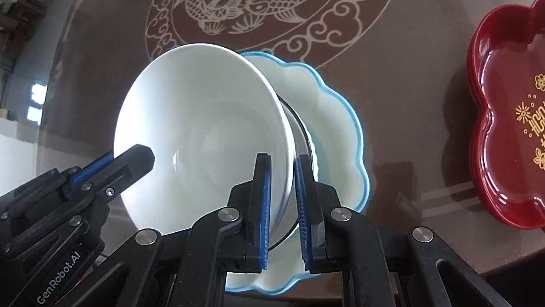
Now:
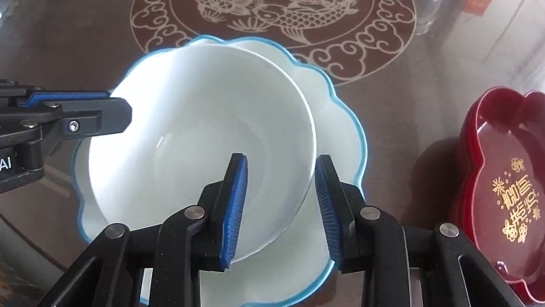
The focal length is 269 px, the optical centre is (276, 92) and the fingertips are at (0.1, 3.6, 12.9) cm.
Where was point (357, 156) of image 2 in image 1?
[354, 138]
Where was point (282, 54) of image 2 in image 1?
[266, 59]
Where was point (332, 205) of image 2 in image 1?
[304, 209]
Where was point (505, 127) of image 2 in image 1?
[520, 44]
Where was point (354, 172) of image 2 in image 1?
[354, 153]
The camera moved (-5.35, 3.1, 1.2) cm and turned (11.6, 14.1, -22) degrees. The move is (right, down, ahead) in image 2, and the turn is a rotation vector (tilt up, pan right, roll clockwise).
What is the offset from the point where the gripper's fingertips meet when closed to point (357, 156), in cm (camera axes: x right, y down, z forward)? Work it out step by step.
In image 1: (354, 138)
Lens distortion: small
Corrected for the turn = (354, 138) rotated by (-11.6, -14.1, 22) degrees = (256, 208)
Parallax in x = 256 - 357 = -101 px
Pixels from centre = 256 - 276 = -20 px
Depth = (focal length · move right - pixels from centre · move ahead) / parallax = (269 · (-5.35) - (-20) · 1.2) / (-101) = (-1439.15 - (-24)) / (-101) = -1415.15 / (-101) = 14.0 cm
Right of the camera ≈ 4.5 cm
Down from the camera ≈ 3.5 cm
From the fingertips = (right, down, depth) - fingertips = (4.5, 3.5, 14.0) - (0.1, 3.6, 12.9) = (4.4, -0.1, 1.1) cm
Is that point where the fingertips would close? maybe
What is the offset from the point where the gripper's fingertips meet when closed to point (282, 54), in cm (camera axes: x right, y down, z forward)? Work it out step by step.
In image 1: (266, 59)
Lens distortion: small
Corrected for the turn = (266, 59) rotated by (-11.6, -14.1, 22) degrees = (203, 98)
Parallax in x = 203 - 282 = -79 px
Pixels from centre = 203 - 276 = -73 px
Depth = (focal length · move right - pixels from centre · move ahead) / parallax = (269 · (-5.35) - (-73) · 1.2) / (-79) = (-1439.15 - (-87.6)) / (-79) = -1351.55 / (-79) = 17.1 cm
Right of the camera = (x - centre x) · depth / focal length = (282 - 276) · 17.1 / 269 = 0.4 cm
Down from the camera = (y - centre y) · depth / focal length = (54 - 92) · 17.1 / 269 = -2.4 cm
From the fingertips = (right, down, depth) - fingertips = (0.4, -2.4, 17.1) - (0.1, 3.6, 12.9) = (0.3, -6.0, 4.2) cm
Is that point where the fingertips would close? no
